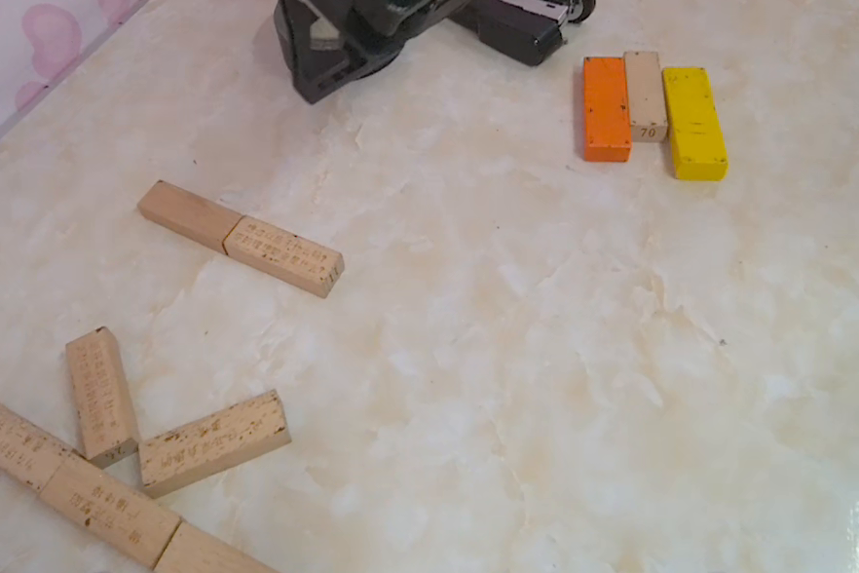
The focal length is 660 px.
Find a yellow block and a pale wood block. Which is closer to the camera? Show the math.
Yellow block: at (695, 137), depth ≈ 42.4 cm
Pale wood block: at (242, 430), depth ≈ 34.2 cm
Compare the depths: 34.2 < 42.4
Closer to the camera: pale wood block
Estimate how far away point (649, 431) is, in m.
0.333
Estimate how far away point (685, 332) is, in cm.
36.2
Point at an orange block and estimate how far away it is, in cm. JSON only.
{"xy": [605, 73], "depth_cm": 46.5}
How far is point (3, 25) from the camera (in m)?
0.535
